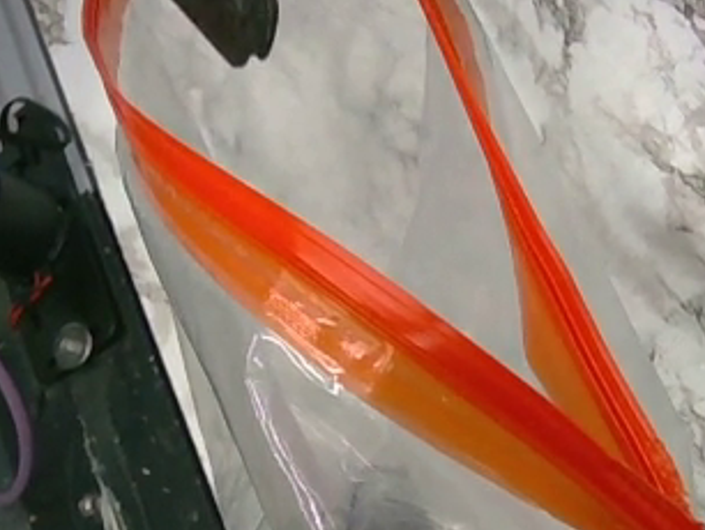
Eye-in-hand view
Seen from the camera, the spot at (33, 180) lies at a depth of 62.0 centimeters.
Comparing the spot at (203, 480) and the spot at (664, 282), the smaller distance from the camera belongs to the spot at (664, 282).
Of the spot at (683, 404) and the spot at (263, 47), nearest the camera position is the spot at (263, 47).
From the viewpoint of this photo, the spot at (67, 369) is 57.1 centimeters away.
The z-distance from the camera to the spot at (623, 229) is 43.5 centimeters.
